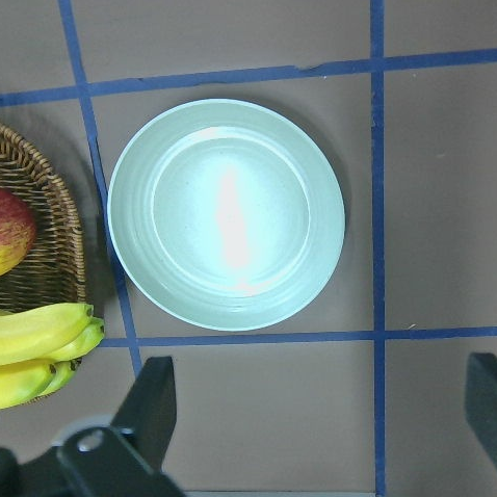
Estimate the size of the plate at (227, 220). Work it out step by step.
Physical size ≈ 19.3 cm
Opposite edges: (108, 214), (343, 214)
Apparent size = 343 - 108 = 235 px
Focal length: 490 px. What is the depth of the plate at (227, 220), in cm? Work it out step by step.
Distance from the camera = focal length × physical size / apparent size = 490 × 19.3 / 235 = 40.2 cm
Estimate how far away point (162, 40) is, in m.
0.378
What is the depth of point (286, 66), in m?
0.378
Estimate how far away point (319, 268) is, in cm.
41.0
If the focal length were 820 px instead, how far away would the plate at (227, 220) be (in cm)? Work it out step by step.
Distance from the camera = focal length × physical size / apparent size = 820 × 19.3 / 235 = 67.3 cm
